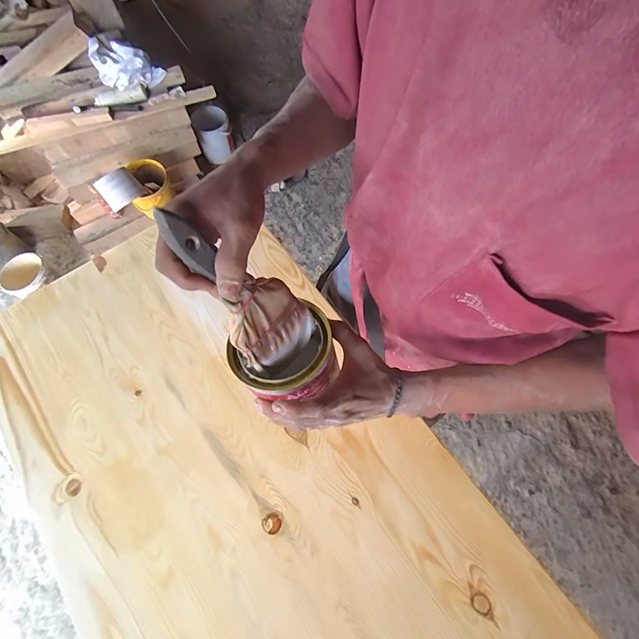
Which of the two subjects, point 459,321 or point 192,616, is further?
point 192,616

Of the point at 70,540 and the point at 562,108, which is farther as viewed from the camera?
the point at 70,540

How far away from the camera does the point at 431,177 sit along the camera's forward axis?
0.23 meters

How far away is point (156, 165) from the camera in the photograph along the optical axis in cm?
145.6

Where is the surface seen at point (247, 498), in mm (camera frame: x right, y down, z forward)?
(-116, 287, 545)

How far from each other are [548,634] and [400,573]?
214 millimetres

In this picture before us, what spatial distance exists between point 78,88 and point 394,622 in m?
1.92

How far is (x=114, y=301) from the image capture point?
0.66 meters

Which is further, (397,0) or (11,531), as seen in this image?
(11,531)

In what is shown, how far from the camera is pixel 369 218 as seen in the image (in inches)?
13.01

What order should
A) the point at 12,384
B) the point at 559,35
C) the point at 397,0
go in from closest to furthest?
the point at 559,35, the point at 397,0, the point at 12,384

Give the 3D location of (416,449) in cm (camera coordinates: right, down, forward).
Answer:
(16.0, 21.5, 56.4)

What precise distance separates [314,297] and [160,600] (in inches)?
21.11

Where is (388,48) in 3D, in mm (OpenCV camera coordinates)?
(47, -184, 231)

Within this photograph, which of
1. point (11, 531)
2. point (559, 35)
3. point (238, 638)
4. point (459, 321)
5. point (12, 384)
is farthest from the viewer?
point (11, 531)

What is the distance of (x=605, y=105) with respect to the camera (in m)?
0.14

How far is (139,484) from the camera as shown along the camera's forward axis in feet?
1.81

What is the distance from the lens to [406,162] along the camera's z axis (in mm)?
253

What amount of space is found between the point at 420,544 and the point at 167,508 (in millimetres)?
399

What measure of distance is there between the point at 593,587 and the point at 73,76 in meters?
2.62

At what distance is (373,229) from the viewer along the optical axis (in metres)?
0.34

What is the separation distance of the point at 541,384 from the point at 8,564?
5.765 ft

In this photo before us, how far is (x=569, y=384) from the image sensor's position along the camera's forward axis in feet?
1.10
